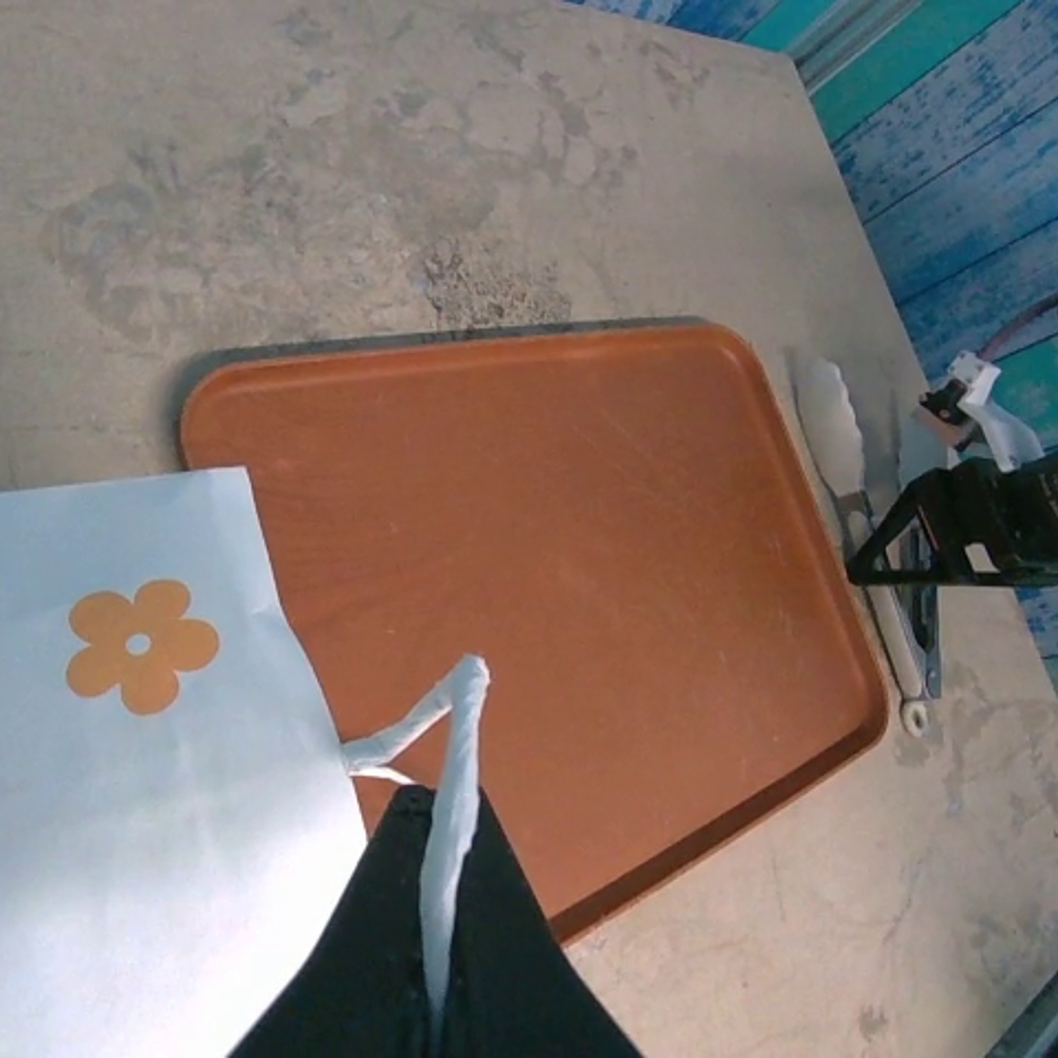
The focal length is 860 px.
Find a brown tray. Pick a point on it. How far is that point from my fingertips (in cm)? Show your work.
Where the fingertips would meet: pixel (437, 828), depth ≈ 9.5 cm
Brown tray: pixel (583, 512), depth ≈ 44.0 cm
Ahead = object depth − fingertip depth = 44.0 − 9.5 = 34.5 cm
Right of the fingertips ≈ 7.7 cm
Down from the fingertips ≈ -4.2 cm
Distance = √(ahead² + right² + down²) = √(34.5² + 7.7² + (-4.2)²) = 35.6 cm
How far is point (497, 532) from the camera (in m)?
0.409
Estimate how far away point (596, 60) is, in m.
0.573
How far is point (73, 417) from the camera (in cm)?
32.5
